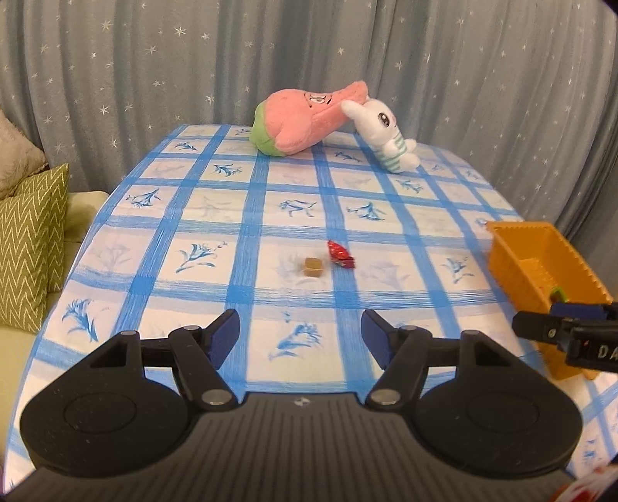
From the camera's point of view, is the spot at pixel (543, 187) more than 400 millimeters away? Yes
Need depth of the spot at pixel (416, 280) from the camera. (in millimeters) ~342 millimeters
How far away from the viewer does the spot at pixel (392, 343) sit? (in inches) ~3.9 inches
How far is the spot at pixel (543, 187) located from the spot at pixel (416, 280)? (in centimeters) ~104.1 centimeters
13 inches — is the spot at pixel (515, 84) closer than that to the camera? No
